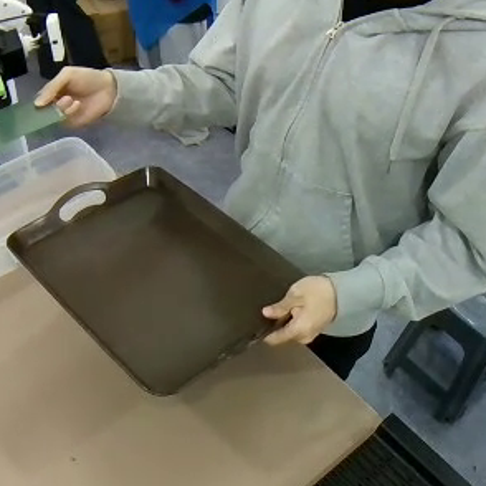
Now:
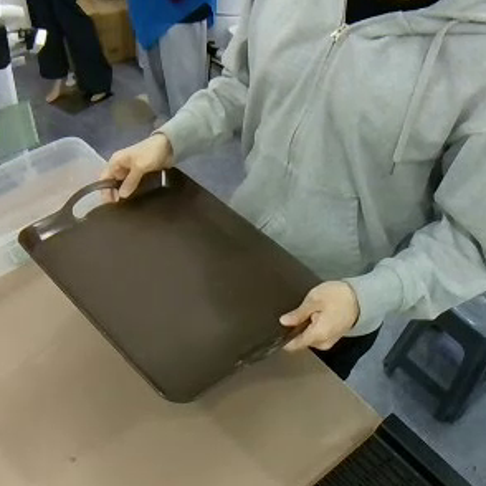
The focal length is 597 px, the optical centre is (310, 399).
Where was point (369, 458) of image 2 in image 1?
[369, 458]
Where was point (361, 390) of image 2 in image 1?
[360, 390]
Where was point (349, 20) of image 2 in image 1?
[346, 18]
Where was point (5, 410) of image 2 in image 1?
[5, 410]
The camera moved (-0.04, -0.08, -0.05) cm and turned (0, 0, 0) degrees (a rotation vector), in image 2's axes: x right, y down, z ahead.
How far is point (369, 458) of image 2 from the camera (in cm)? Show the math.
Match in image 1: (369, 458)
Lens distortion: small
Without the rotation = (369, 458) rotated by (0, 0, 0) degrees = (369, 458)
Parallax in x = 369 - 369 = 0 px, too small to triangulate
Depth by eye ~ 86.8 cm
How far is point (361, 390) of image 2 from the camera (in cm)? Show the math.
Match in image 1: (360, 390)
Lens distortion: small
Without the rotation = (360, 390) rotated by (0, 0, 0) degrees = (360, 390)
Parallax in x = 360 - 361 = -1 px, too small to triangulate
Depth by eye ~ 201.9 cm
